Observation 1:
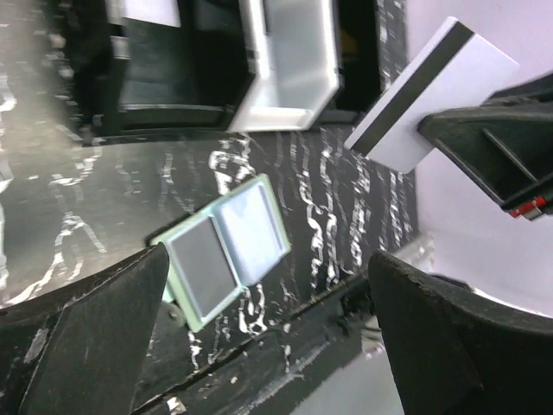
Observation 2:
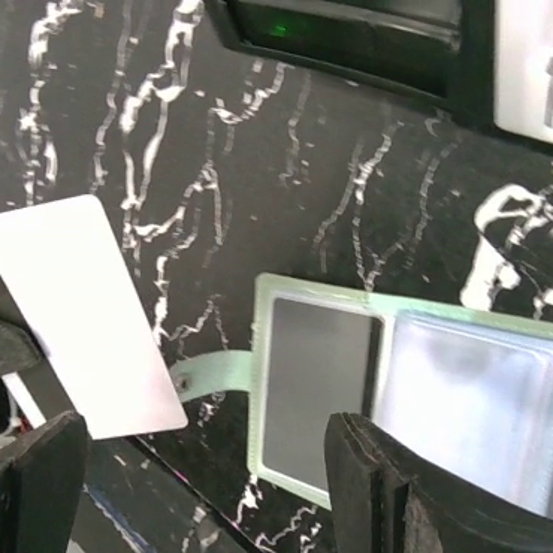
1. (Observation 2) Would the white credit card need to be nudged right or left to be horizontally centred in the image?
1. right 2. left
1.
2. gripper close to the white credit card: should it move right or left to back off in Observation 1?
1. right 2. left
2.
